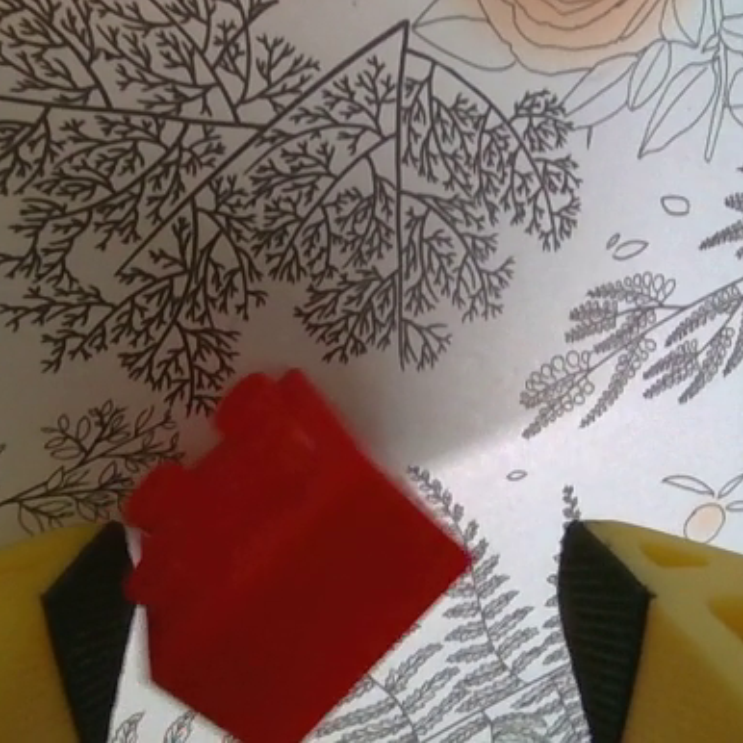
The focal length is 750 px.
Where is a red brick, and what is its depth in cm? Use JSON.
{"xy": [287, 589], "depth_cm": 8.2}
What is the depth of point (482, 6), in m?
0.102
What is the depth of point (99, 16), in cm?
8.9
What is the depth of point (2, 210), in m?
0.090
